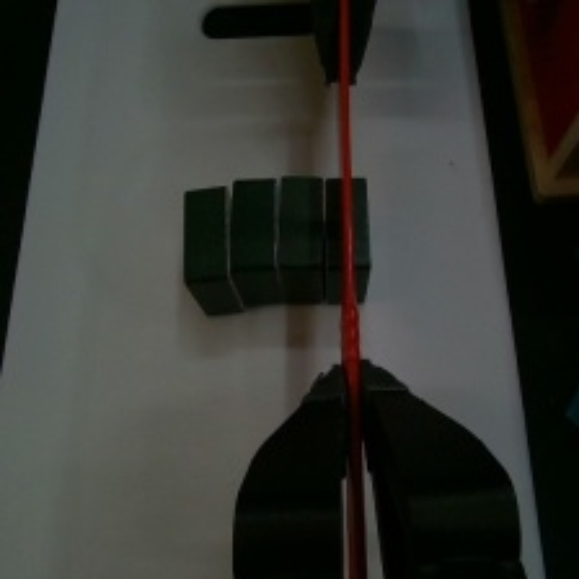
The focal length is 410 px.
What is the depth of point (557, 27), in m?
0.223
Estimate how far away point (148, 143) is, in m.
0.247
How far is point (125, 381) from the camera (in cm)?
21.3
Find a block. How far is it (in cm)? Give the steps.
Position in the image: (208, 277)
Edge pixels: (184, 256), (227, 250)
Size in pixels = √((227 - 184)² + (256 - 250)²) = 43 px
Real size ≈ 2.1 cm
Distance = focal length × real size / size in pixels = 410 × 2.1 / 43 = 20.0 cm
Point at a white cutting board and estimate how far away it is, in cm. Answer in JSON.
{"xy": [133, 420], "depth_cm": 20.9}
